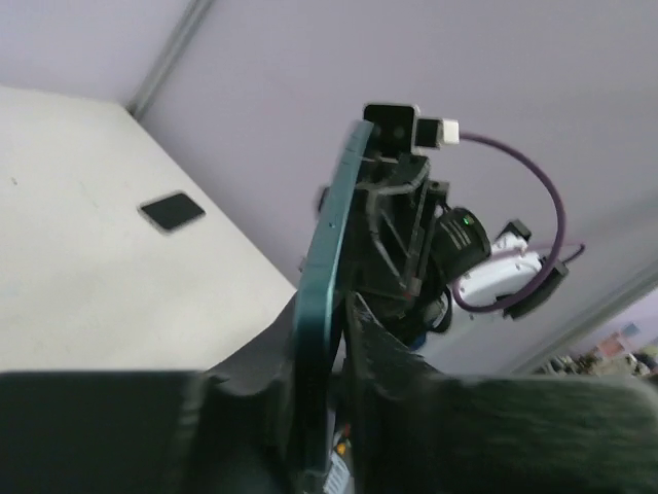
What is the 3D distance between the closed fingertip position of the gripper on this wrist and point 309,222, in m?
0.764

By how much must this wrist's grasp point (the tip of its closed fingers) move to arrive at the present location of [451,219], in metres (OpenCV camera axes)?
(0.102, -0.045, 0.187)

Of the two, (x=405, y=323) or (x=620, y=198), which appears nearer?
(x=405, y=323)

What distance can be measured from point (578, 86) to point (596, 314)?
42.3 cm

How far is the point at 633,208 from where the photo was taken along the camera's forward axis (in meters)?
0.717

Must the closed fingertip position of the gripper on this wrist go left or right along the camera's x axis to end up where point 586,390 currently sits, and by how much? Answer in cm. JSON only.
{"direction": "right", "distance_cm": 2.3}

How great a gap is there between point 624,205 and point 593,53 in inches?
10.65

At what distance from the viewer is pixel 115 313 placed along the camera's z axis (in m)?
0.516

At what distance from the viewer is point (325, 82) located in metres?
0.828

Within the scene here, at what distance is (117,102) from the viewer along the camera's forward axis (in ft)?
2.982

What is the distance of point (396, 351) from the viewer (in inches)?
3.54

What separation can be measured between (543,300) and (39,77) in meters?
0.918

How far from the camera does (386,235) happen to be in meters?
0.214

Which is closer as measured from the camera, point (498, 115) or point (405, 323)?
point (405, 323)

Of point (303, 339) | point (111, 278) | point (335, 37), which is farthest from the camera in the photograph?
point (335, 37)

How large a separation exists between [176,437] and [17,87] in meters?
0.905

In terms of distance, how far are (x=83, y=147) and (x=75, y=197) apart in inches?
5.76

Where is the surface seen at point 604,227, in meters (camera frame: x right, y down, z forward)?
(0.506, -0.047, 0.740)

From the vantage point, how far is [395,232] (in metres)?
0.218

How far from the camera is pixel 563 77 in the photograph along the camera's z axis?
702 mm

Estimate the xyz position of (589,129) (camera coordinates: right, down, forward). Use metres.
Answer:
(0.459, -0.221, 0.709)

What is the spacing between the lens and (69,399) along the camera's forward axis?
0.107 ft

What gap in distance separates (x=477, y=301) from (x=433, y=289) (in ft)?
0.420

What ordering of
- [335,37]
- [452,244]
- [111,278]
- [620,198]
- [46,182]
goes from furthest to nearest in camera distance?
[335,37]
[620,198]
[46,182]
[111,278]
[452,244]

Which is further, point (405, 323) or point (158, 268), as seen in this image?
point (158, 268)

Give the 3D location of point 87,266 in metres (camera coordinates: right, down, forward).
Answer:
(-0.326, 0.017, 0.537)

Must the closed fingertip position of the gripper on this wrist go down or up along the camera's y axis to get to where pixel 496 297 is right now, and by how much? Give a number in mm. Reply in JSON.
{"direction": "down", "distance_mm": 36}
